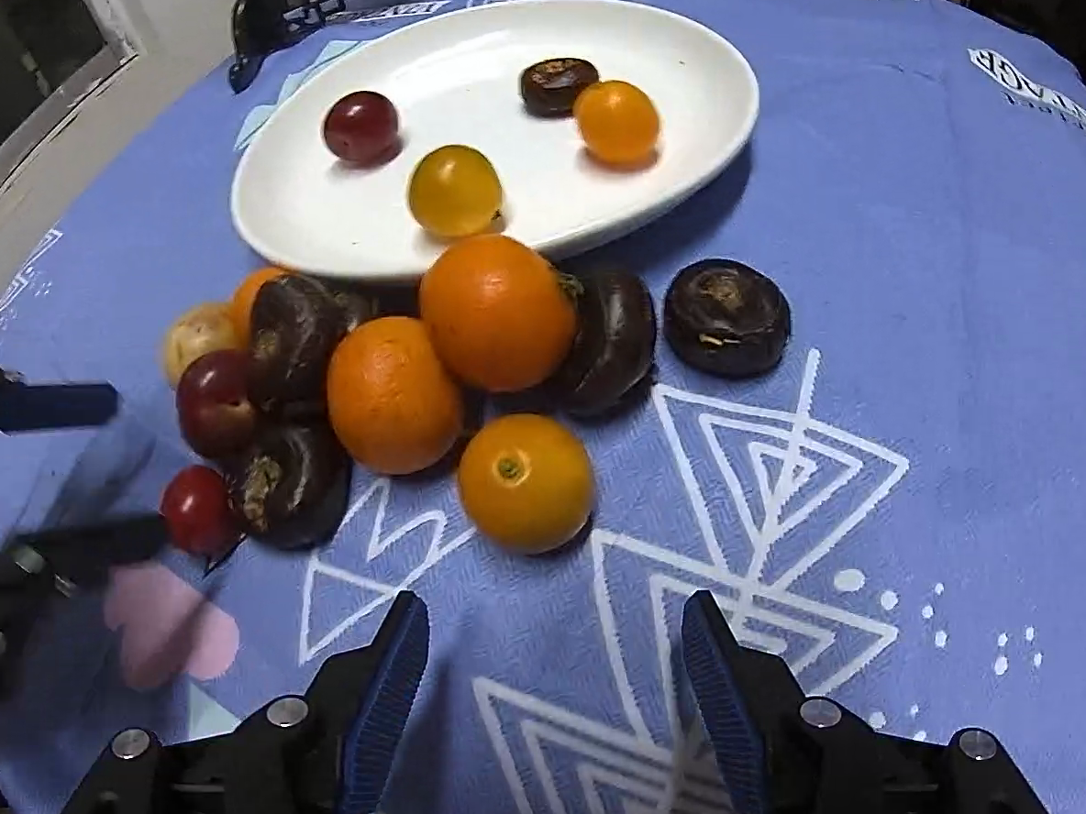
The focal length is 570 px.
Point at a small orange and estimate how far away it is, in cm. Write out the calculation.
Location: (524, 482)
Edges: (475, 435), (580, 530)
Size in the image = √((580 − 475)² + (530 − 435)²) = 142 px
True size ≈ 3.5 cm
Distance = focal length × true size ÷ size in the image = 570 × 3.5 ÷ 142 = 14.0 cm
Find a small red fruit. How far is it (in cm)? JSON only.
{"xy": [196, 510], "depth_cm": 15.6}
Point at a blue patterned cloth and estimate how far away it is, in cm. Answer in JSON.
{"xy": [966, 385], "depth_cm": 15.6}
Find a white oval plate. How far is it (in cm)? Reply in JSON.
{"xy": [278, 229], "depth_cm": 21.6}
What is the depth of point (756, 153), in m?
0.219
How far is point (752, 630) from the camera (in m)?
0.138
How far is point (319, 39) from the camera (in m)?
0.386
